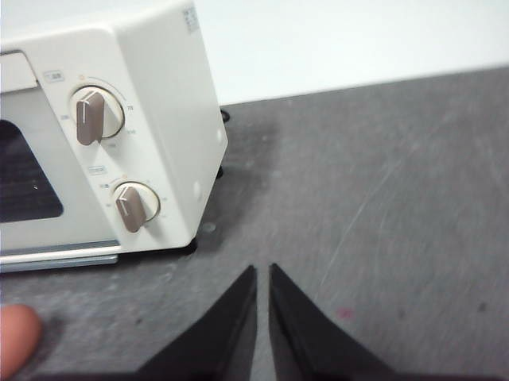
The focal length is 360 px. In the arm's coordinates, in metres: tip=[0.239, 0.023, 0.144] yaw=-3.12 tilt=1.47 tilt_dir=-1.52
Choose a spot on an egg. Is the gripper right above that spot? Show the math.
Egg: pixel (18, 336)
Going straight down, the gripper lands: below the image
Error right in the image ≈ -0.197 m
Error up in the image ≈ 0.082 m
Image right, in the arm's axes = (cos(yaw), sin(yaw)) = (cos(-3.12), sin(-3.12)) = (-1.000, -0.022)
Image up, in the arm's axes = (-sin(yaw), cos(yaw)) = (0.022, -1.000)
Move = error right * image right + error up * image up = -0.197 * (-1.000, -0.022) + 0.082 * (0.022, -1.000) = (0.199, -0.078) m
Target = tip + move = (0.239, 0.023) + (0.199, -0.078) = (0.438, -0.055) m
Distance to move = sqrt(0.199^2 + (-0.078)^2) = 0.214 m
Lined up (within 0.02 m)? 0.214 >= 0.02, so no
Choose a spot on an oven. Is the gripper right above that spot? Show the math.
Oven: pixel (119, 135)
Going straight down, the gripper lands: below the image
Error right in the image ≈ -0.097 m
Error up in the image ≈ 0.146 m
Image right, in the arm's axes = (cos(yaw), sin(yaw)) = (cos(-3.12), sin(-3.12)) = (-1.000, -0.022)
Image up, in the arm's axes = (-sin(yaw), cos(yaw)) = (0.022, -1.000)
Move = error right * image right + error up * image up = -0.097 * (-1.000, -0.022) + 0.146 * (0.022, -1.000) = (0.100, -0.144) m
Target = tip + move = (0.239, 0.023) + (0.100, -0.144) = (0.339, -0.121) m
Distance to move = sqrt(0.100^2 + (-0.144)^2) = 0.175 m
Lined up (within 0.02 m)? 0.175 >= 0.02, so no
